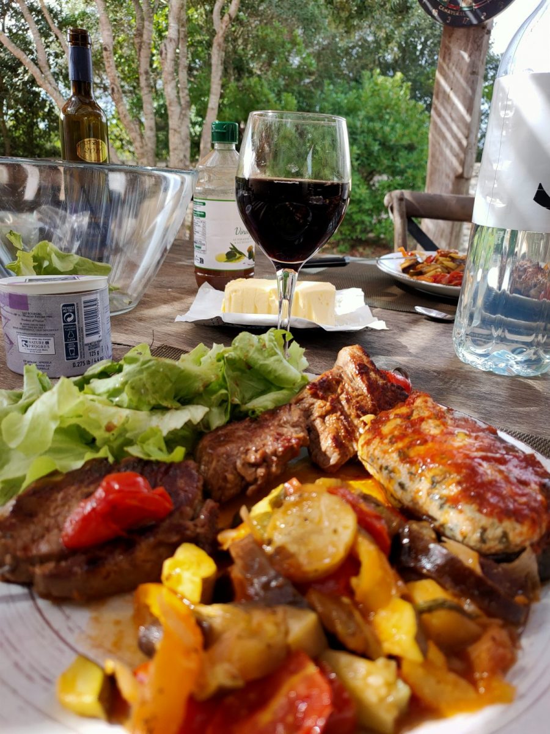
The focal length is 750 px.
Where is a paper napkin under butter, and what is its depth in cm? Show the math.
Pixel: (344, 313)
Edges: (176, 316), (385, 322)
Size in the image = sqrt((385 - 176)^2 + (322 - 316)^2) = 209 px
Real size: about 18.0 cm
Depth = focal length * real size / size in the image = 750 * 18.0 / 209 = 64.6 cm
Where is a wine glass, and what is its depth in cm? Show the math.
Pixel: (293, 189)
Edges: (286, 352), (297, 112)
Size in the image = sqrt((297 - 286)^2 + (352 - 112)^2) = 240 px
Real size: about 16.0 cm
Depth = focal length * real size / size in the image = 750 * 16.0 / 240 = 50.0 cm
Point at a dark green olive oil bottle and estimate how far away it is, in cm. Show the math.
Pixel: (83, 107)
Edges: (77, 28), (85, 161)
Size in the image = sqrt((85 - 77)^2 + (161 - 28)^2) = 133 px
Real size: about 12.6 cm
Depth = focal length * real size / size in the image = 750 * 12.6 / 133 = 71.1 cm
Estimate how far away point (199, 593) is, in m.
0.345
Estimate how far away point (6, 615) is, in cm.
33.9
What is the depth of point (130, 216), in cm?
65.4
